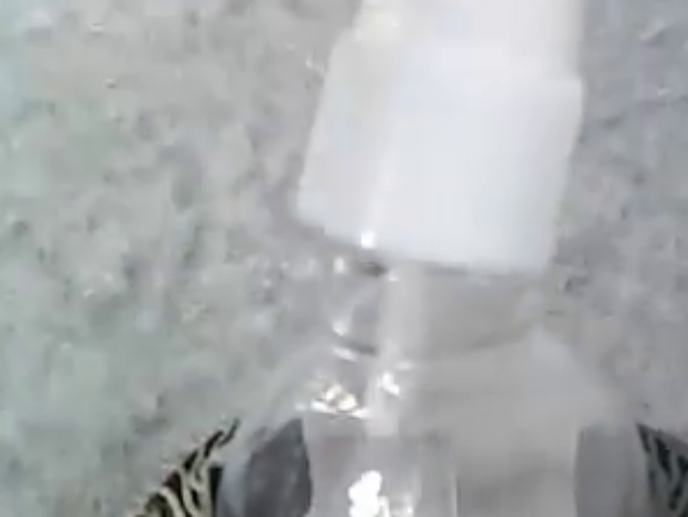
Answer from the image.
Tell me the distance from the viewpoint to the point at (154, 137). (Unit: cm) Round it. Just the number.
30
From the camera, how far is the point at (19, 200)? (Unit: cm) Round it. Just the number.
30
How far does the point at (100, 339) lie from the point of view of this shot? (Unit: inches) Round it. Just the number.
10
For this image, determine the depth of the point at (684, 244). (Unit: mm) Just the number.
251
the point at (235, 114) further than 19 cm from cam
yes
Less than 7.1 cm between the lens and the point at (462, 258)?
no
